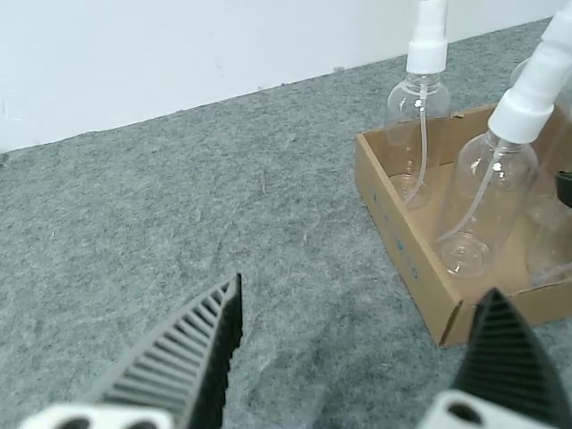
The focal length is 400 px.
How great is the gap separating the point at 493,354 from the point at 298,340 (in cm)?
17.6

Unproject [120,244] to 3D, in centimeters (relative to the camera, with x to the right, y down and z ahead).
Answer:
(-13.2, 2.1, 32.2)

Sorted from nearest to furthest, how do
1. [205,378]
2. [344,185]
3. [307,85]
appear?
[205,378] → [344,185] → [307,85]

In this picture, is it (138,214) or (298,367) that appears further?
(138,214)

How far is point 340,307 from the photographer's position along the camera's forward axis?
26.5 cm

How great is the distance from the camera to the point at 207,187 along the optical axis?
350mm

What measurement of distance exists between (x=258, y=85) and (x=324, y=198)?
208 mm

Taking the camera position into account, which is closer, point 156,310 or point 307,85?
point 156,310

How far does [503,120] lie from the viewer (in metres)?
0.197

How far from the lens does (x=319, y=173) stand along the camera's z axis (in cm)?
34.4

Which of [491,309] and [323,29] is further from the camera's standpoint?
[323,29]

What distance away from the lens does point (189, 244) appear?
0.314m

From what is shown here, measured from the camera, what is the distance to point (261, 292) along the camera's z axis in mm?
280

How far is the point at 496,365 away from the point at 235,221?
25.3 cm

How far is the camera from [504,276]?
0.907ft

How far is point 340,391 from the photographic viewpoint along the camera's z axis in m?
0.233

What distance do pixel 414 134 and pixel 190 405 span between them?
0.265 m

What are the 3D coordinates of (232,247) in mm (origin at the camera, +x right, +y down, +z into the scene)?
(-40, 22, 307)

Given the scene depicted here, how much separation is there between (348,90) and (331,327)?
0.863 ft

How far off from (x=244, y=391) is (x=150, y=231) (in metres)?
0.151

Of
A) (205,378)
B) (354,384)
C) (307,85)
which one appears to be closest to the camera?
(205,378)

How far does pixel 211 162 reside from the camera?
0.371 m

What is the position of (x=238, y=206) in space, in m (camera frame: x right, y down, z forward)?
(-0.039, -0.009, 0.332)
